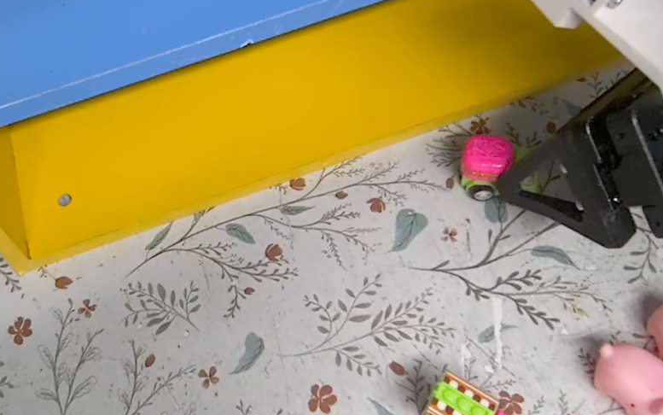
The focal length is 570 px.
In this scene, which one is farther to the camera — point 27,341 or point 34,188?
point 34,188

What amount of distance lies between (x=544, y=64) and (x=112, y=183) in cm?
32.4

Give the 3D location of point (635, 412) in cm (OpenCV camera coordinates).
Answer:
(15.6, 10.3, 34.5)

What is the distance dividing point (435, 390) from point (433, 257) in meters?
0.094

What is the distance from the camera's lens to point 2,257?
365 millimetres

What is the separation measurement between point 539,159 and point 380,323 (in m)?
0.126

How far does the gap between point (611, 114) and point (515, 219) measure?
0.109 meters

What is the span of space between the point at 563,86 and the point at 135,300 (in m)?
0.339

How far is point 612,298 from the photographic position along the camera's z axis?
0.387 meters

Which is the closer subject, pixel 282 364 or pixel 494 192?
pixel 282 364

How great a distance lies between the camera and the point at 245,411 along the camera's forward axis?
33.4 centimetres

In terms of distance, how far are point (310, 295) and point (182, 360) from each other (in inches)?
3.52

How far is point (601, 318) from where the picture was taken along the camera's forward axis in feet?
1.246

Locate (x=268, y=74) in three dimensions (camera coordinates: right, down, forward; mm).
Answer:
(-51, -94, 439)

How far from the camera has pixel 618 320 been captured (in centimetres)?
38.1

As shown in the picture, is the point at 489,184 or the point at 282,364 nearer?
the point at 282,364

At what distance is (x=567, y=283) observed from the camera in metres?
0.390

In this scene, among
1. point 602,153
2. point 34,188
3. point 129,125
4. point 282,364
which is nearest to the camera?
point 602,153

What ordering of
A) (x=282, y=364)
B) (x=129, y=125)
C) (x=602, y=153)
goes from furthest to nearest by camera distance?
(x=129, y=125), (x=282, y=364), (x=602, y=153)

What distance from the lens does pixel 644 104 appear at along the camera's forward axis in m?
0.310

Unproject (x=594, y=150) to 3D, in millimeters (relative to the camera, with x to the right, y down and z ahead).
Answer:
(126, -26, 322)

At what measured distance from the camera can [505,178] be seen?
389 millimetres

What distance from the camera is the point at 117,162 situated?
39.5cm
